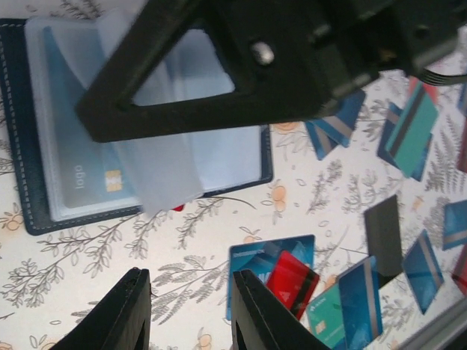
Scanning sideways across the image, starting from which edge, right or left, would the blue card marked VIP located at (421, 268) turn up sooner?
right
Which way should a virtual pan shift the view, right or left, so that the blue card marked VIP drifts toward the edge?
left
